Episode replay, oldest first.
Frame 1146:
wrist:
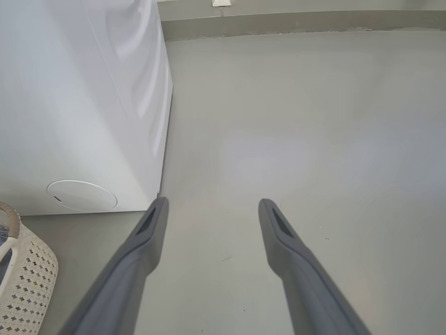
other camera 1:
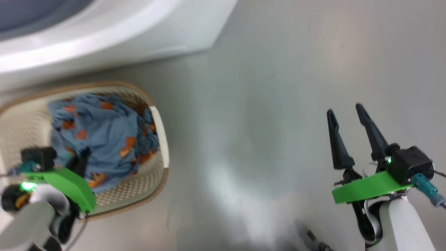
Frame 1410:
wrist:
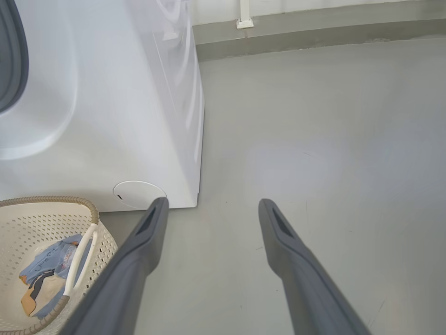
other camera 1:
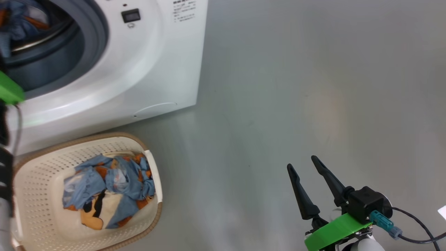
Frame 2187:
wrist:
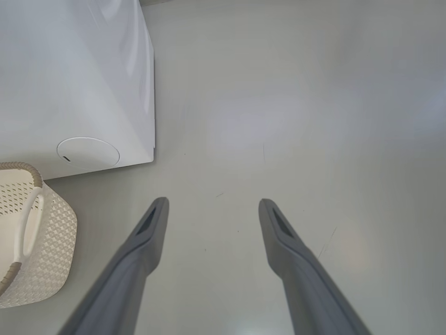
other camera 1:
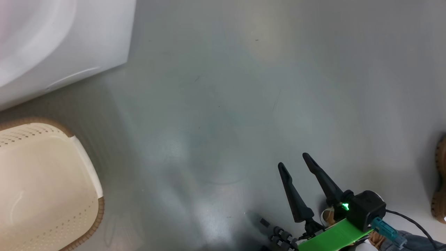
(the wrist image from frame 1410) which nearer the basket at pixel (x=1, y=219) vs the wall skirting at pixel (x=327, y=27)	the basket
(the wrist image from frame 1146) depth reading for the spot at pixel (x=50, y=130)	242 mm
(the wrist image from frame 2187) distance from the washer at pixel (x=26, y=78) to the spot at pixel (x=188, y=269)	360 mm
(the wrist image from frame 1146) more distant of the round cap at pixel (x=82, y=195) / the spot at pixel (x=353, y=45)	the spot at pixel (x=353, y=45)
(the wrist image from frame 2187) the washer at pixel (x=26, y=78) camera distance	261 mm
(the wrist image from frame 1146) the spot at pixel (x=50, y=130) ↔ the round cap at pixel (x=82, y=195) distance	150 mm
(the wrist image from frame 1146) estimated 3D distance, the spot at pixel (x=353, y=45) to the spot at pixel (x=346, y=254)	739 mm
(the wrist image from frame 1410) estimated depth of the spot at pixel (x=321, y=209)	482 mm
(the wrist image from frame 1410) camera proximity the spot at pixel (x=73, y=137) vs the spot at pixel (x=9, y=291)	the spot at pixel (x=73, y=137)
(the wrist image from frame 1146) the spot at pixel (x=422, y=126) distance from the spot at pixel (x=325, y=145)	246 mm
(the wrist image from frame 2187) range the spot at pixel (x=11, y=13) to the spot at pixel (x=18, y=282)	315 mm
